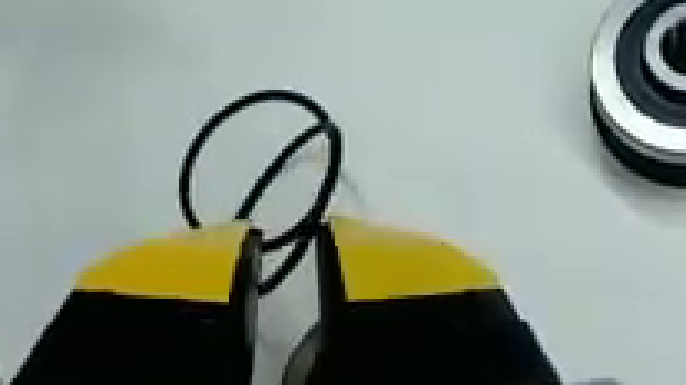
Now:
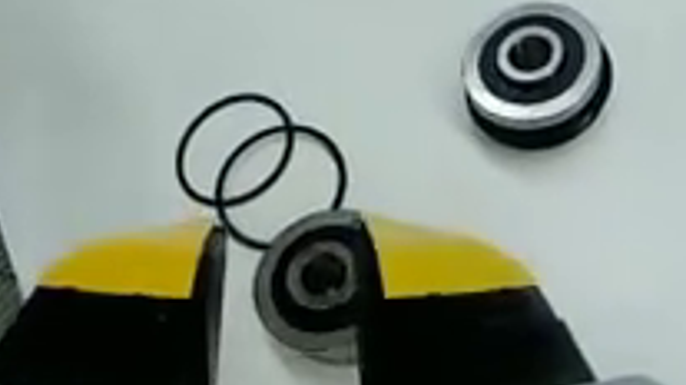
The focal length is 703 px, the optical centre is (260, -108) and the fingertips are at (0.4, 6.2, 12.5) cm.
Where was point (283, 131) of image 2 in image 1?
[323, 133]
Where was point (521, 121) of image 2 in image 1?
[681, 152]
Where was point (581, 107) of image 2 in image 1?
out of view
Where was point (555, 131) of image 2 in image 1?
out of view
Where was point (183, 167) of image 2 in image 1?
[195, 166]
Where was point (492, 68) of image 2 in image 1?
[636, 68]
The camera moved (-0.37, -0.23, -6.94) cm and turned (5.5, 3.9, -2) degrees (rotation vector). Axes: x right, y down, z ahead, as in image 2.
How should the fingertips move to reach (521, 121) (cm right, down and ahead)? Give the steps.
In image 1: (681, 152)
Lens distortion: too large to triangulate
Estimated depth: about 17.2 cm
Right of the camera: about 7.0 cm
Down from the camera: about 6.1 cm
From the fingertips = (right, down, depth) - fingertips = (7.0, 6.1, 17.2) - (0.4, 6.2, 12.5) = (6.6, -0.1, 4.7) cm
If I closed now, would that point be between the fingertips? no
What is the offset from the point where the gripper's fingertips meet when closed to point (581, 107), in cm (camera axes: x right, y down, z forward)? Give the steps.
In image 1: out of view, so can't triangulate
Estimated depth: about 17.0 cm
Right of the camera: about 8.7 cm
Down from the camera: about 5.8 cm
From the fingertips = (right, down, depth) - fingertips = (8.7, 5.8, 17.0) - (0.4, 6.2, 12.5) = (8.3, -0.4, 4.5) cm
If I closed now, would that point be between the fingertips? no
